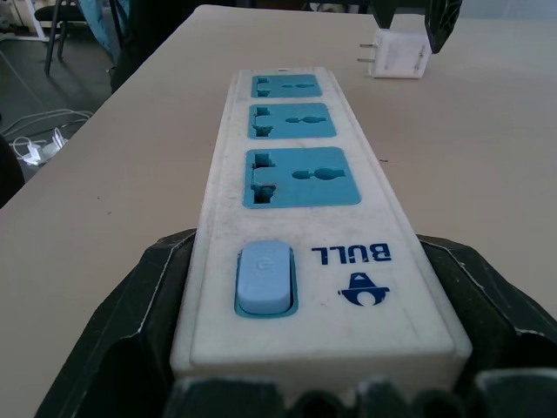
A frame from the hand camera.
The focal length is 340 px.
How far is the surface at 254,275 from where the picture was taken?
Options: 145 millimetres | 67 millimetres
67 millimetres
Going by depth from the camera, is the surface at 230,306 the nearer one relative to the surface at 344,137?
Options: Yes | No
Yes
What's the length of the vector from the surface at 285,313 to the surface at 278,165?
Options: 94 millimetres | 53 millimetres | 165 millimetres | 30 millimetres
53 millimetres
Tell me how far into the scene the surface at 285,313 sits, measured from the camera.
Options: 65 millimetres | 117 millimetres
65 millimetres
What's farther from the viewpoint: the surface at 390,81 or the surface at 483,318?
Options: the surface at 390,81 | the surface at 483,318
the surface at 390,81
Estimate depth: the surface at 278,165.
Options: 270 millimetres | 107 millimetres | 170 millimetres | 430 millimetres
107 millimetres
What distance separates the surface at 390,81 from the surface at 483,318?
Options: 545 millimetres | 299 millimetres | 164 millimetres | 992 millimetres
299 millimetres
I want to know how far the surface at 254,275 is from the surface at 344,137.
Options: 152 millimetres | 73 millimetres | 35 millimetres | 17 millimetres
73 millimetres
